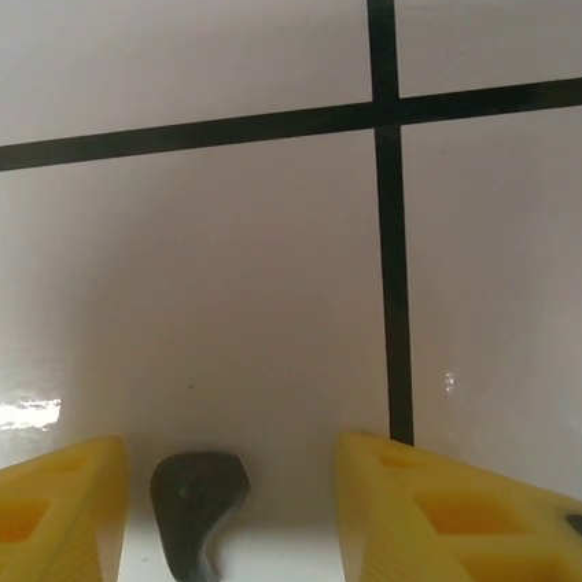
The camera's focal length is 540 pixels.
Need to align with the small dark stemmed earbud at (x=196, y=501): what's my horizontal and vertical correction? Use centimetres. Answer in a sentence.

Shift it 0.6 cm to the left and 0.4 cm down.

